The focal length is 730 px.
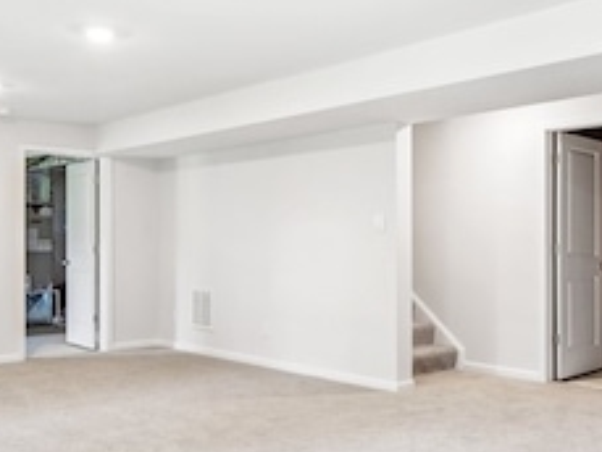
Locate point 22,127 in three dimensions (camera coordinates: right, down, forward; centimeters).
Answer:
(-265, -95, 748)

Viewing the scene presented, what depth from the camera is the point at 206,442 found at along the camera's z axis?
13.9 feet

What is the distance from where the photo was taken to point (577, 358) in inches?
237

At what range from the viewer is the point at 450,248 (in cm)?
662

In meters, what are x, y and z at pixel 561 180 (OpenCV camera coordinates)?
(2.19, -0.38, 5.91)

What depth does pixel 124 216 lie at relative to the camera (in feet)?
26.5

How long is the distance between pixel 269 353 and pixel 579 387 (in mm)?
2825

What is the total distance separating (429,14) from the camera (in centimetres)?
381

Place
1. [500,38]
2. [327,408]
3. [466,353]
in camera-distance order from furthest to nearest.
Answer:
[466,353]
[327,408]
[500,38]

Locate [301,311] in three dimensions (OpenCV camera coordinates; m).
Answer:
(0.03, 0.76, 6.55)

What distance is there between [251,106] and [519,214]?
7.84 feet

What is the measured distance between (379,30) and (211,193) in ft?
12.6

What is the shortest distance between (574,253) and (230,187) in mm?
3358

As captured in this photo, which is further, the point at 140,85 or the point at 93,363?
the point at 93,363

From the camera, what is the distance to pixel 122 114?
23.6 ft

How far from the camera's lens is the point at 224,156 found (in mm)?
7460

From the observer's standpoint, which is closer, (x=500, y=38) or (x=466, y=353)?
(x=500, y=38)

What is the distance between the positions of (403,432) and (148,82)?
318 cm

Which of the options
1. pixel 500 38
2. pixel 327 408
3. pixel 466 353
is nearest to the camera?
pixel 500 38

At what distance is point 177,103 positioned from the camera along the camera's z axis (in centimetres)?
657

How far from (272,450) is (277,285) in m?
2.85

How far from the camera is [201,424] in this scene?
467cm
